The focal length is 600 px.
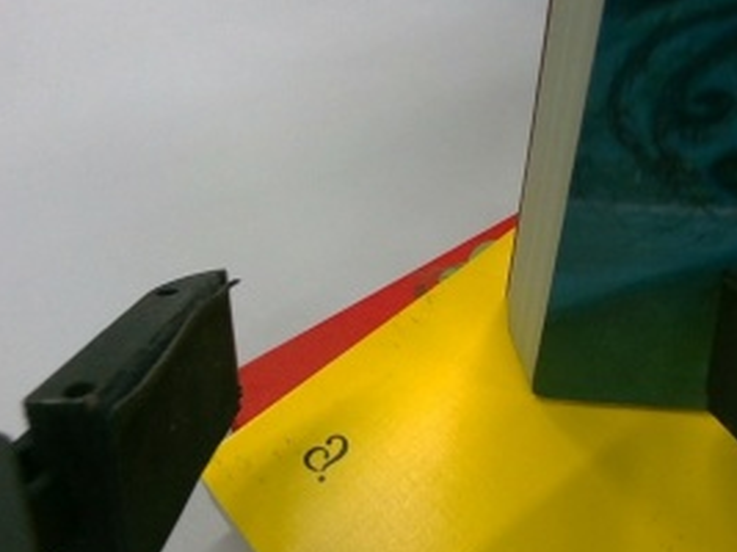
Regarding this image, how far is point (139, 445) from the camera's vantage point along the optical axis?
67mm

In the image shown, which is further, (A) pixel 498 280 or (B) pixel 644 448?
(A) pixel 498 280

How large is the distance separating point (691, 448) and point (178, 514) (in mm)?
89

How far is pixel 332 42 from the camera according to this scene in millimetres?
277

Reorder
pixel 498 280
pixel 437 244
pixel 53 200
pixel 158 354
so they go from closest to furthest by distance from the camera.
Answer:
pixel 158 354, pixel 498 280, pixel 437 244, pixel 53 200

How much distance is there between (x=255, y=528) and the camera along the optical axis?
0.347 feet

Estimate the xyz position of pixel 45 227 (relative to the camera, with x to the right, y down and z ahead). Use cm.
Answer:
(-10.4, -1.6, 20.2)

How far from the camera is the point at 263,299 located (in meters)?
0.18

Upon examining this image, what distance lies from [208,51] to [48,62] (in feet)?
0.23

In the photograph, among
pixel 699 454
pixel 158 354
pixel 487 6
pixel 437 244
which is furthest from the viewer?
pixel 487 6

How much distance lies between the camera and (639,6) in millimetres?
75

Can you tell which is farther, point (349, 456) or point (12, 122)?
point (12, 122)

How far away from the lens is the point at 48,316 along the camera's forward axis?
0.582ft

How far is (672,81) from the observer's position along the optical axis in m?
0.08

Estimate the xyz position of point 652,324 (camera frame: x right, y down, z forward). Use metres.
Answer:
(0.051, 0.009, 0.103)

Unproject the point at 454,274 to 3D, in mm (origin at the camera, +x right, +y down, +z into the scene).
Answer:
(20, 0, 140)

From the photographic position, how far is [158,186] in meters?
0.21

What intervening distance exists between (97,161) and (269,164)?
6.2cm

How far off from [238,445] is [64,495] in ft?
0.17

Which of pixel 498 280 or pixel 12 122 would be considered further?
pixel 12 122

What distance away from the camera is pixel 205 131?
0.23 meters

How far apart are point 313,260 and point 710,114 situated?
0.12 metres
